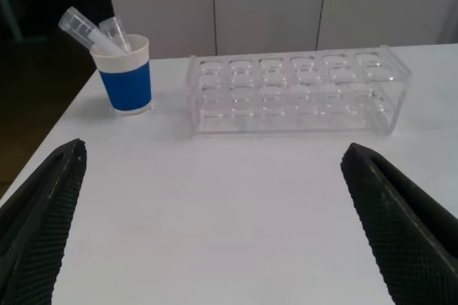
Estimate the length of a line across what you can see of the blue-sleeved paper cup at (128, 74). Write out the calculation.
True span ≈ 6.4 cm
Edge pixels: (104, 83), (149, 68)
Apparent span = √((149 - 104)² + (83 - 68)²) = 47 px
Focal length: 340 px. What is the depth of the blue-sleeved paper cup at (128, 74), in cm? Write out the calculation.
Depth = focal length · true span / apparent span = 340 · 6.4 / 47 = 46.3 cm
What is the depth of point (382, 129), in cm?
38.9
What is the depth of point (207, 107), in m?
0.40
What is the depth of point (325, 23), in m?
1.26
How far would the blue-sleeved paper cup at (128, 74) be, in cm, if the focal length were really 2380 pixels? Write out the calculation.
Depth = focal length · true span / apparent span = 2380 · 6.4 / 47 = 324.1 cm
